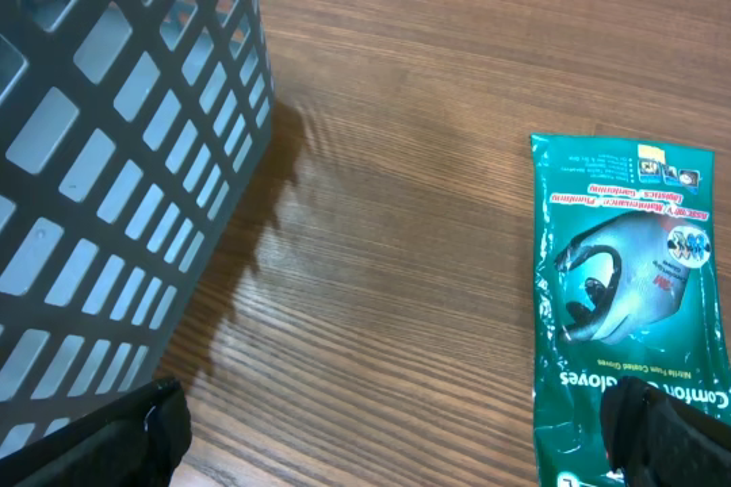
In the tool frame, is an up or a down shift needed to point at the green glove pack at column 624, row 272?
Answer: down
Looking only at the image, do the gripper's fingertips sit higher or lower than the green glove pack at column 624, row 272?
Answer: lower
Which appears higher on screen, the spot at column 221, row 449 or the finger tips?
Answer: the finger tips
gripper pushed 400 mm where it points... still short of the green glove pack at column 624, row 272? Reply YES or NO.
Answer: NO
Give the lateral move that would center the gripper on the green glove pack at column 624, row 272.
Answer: 155 mm to the right
